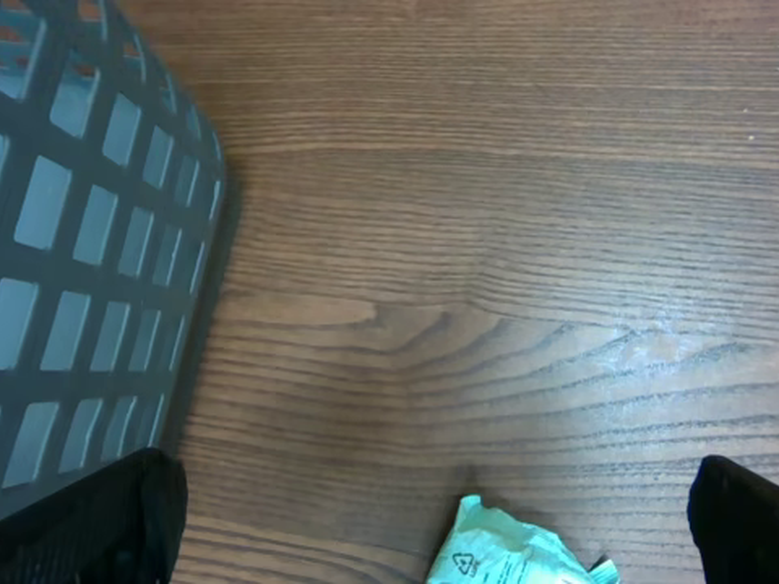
From the wrist cam's point of view, where is the green packet relative to the gripper's aim, horizontally and vertically, in cm? Just the number. Use signs: + is right and down.
=> (3.0, 13.3)
Along the viewing direction, how far away is the green packet, in cm? Just the number.
=> 23.2
